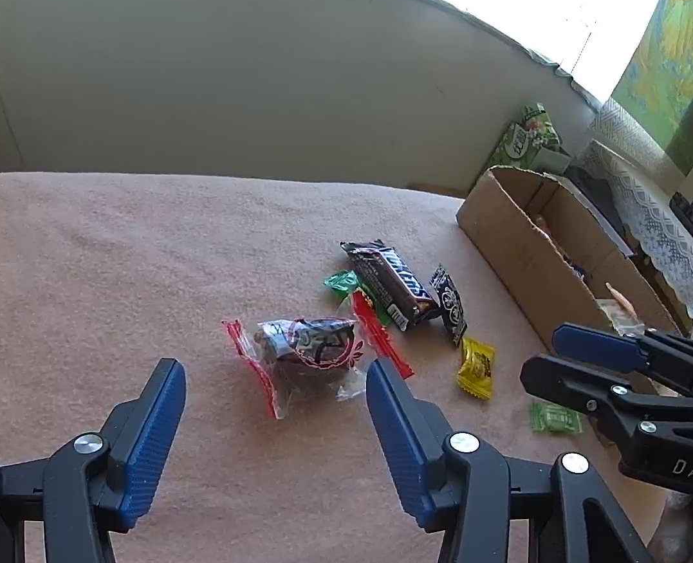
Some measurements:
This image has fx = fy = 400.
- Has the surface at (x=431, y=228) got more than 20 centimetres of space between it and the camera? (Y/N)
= Y
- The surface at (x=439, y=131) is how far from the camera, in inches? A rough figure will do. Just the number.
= 34
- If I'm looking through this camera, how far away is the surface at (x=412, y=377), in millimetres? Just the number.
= 231
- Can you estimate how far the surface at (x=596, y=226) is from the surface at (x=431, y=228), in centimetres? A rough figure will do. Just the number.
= 22
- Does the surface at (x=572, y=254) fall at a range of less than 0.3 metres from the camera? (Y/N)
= N
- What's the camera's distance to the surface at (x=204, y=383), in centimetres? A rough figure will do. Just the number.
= 18
